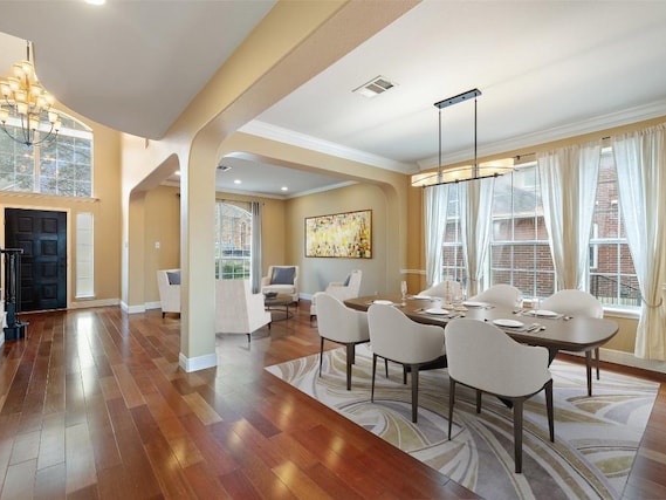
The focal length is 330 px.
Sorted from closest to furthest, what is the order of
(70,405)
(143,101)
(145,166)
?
(70,405) < (143,101) < (145,166)

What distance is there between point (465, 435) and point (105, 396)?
2.87m

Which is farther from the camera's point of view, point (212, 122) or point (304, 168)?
point (304, 168)

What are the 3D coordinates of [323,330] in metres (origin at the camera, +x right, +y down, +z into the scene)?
(-0.09, 0.78, 3.16)

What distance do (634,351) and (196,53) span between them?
507 cm

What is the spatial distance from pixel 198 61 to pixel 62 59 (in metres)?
1.02

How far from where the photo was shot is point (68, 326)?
517cm

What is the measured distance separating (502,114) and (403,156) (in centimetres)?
176

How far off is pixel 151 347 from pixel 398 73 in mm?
4195

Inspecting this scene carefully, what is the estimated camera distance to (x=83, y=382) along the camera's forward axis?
3006mm

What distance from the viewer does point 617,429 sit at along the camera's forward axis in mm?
2331

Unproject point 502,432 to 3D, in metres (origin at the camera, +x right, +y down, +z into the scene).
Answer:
(1.16, 1.25, 2.26)

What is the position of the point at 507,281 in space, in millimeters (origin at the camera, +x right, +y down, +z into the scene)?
(2457, 446, 4644)

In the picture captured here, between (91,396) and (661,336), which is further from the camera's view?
(661,336)

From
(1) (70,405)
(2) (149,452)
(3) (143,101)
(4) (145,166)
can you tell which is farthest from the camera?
(4) (145,166)

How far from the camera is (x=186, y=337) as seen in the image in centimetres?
339

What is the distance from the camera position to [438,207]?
5.23 metres

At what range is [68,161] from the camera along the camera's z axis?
22.1ft

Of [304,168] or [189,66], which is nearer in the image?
[189,66]

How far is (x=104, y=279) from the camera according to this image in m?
7.02

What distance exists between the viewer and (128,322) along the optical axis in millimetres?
5473

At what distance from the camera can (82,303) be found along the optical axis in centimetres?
677

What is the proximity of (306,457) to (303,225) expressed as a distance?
6688 mm
